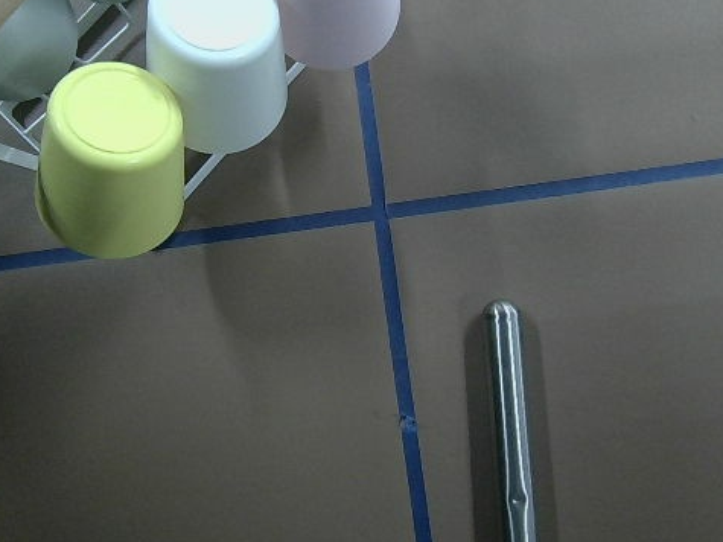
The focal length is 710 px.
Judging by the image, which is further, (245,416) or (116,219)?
(245,416)

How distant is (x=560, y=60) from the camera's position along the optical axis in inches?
17.67

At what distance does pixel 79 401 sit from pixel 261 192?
0.18 metres

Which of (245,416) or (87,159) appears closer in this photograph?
(87,159)

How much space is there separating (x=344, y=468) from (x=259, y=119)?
22.4cm

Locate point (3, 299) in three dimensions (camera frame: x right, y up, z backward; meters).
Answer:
(-0.231, -0.018, -0.462)

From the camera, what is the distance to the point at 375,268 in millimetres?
450

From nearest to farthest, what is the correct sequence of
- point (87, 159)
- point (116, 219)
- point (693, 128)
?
point (87, 159) → point (116, 219) → point (693, 128)

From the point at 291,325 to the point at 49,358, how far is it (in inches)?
6.19

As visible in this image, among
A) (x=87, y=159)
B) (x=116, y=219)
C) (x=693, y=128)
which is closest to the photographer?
(x=87, y=159)

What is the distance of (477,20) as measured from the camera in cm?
45.3

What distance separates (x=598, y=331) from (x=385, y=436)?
148mm

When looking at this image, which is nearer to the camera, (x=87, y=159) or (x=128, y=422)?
(x=87, y=159)

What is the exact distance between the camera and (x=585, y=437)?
0.44m

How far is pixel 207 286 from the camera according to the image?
0.46 m

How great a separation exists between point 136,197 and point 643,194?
305mm

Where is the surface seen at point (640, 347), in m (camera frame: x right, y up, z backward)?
(0.173, -0.048, -0.440)

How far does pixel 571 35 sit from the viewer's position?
1.474ft

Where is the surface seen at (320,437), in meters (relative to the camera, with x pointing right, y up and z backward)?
(-0.026, -0.104, -0.448)

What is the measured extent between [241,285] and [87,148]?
17.1 centimetres

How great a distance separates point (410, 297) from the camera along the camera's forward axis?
0.45 m

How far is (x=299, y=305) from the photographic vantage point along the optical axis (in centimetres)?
45.2

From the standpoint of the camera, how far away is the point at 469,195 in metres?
0.45
